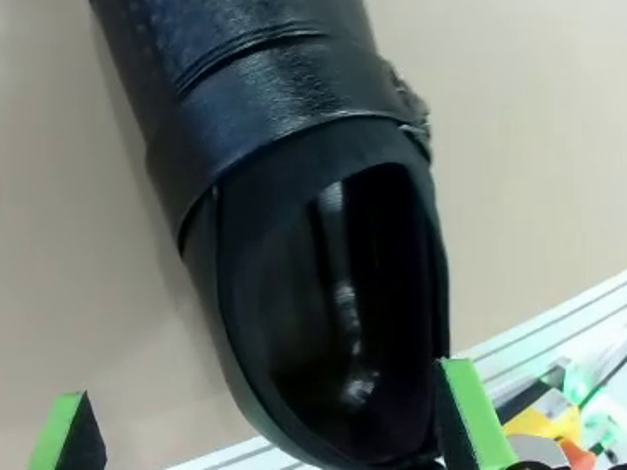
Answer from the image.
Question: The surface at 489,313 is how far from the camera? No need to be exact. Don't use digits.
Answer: three hundred eighteen millimetres

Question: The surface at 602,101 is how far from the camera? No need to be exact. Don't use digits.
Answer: three hundred seven millimetres

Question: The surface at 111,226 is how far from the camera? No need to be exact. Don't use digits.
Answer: two hundred fourteen millimetres

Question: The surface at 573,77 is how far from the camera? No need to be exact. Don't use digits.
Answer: two hundred ninety-one millimetres

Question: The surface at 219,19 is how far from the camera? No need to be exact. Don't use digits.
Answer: one hundred forty millimetres

